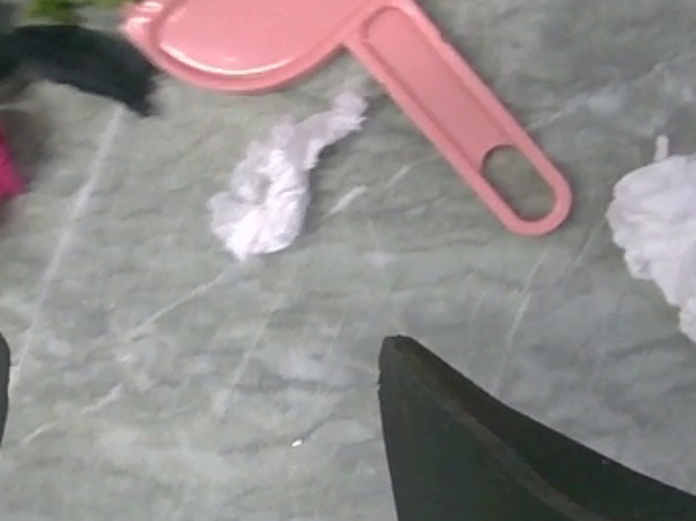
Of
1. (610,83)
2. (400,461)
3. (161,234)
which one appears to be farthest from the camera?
(161,234)

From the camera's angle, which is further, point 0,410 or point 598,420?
point 598,420

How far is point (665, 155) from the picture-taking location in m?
0.248

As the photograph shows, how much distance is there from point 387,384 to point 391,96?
0.135 m

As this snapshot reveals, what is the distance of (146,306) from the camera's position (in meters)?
0.279

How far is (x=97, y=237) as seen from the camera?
0.917ft

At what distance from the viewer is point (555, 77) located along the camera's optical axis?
0.251m

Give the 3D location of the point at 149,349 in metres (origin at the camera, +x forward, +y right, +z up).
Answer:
(0.280, -0.067, -0.030)

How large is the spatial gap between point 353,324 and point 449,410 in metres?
0.159

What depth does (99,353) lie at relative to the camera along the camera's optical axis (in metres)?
0.284

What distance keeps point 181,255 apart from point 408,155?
80 mm

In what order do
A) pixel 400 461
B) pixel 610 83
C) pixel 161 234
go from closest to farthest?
pixel 400 461 < pixel 610 83 < pixel 161 234

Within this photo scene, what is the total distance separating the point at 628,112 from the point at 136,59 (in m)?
0.147

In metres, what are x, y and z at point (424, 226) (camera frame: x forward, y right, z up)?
(0.261, 0.022, 0.010)

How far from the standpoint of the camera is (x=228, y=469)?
0.916 ft

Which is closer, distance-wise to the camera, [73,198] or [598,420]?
[598,420]

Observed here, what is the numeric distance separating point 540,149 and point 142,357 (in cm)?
14.2

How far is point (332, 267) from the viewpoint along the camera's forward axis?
26.7 centimetres

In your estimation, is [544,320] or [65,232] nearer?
[544,320]

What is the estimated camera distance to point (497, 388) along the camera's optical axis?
10.31 inches

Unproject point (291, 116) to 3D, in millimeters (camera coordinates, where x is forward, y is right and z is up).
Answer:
(265, -18, 45)

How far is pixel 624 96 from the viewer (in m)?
0.248

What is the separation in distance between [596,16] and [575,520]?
0.655 feet
